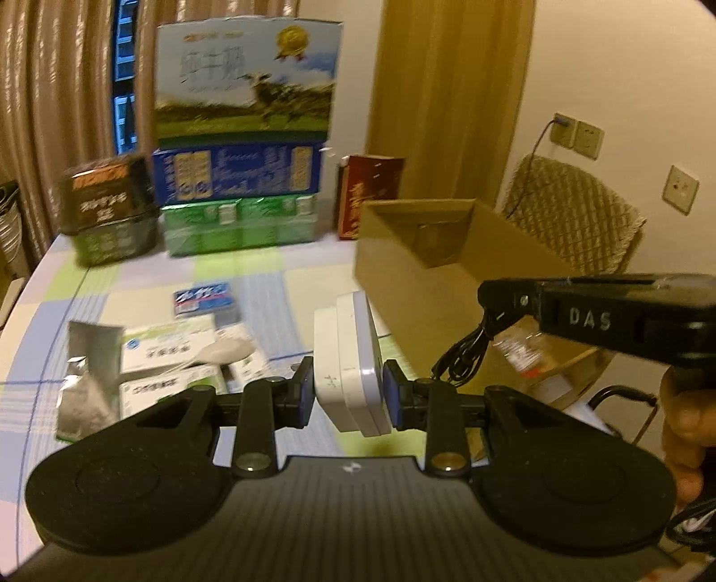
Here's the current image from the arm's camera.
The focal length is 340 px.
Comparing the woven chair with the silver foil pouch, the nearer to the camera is the silver foil pouch.
